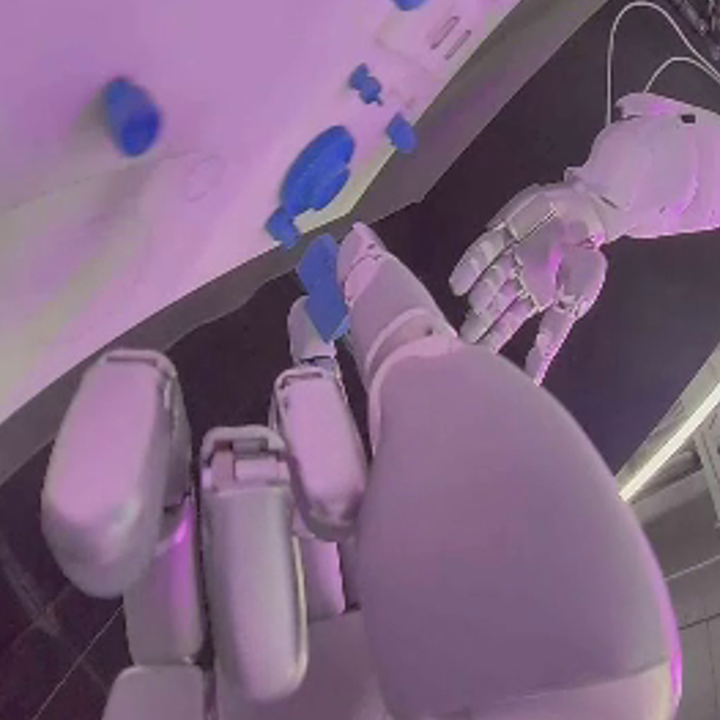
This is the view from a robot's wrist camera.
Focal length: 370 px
The spot at (97, 266) to the spot at (275, 91), how far?
A) 10 centimetres
B) 36 centimetres
C) 19 centimetres
A
I'd like the distance from the camera to the spot at (146, 113).
A) 5 centimetres
B) 8 centimetres
B
The spot at (275, 91) closer than 6.3 centimetres to the lens?
A) No
B) Yes
A
Which object lies further away from the lens, the spot at (609, 335) or the spot at (130, 261)?
A) the spot at (130, 261)
B) the spot at (609, 335)
B
how about the spot at (439, 119), is it farther than 80 centimetres from the camera
A) No
B) Yes
A
